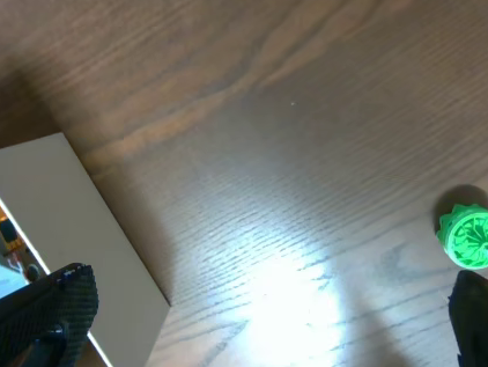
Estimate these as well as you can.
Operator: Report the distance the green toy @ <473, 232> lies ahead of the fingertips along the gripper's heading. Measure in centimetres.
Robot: 18.4 centimetres.
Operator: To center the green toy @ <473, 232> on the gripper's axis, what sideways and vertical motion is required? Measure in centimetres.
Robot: Right by 16.8 centimetres, down by 11.1 centimetres.
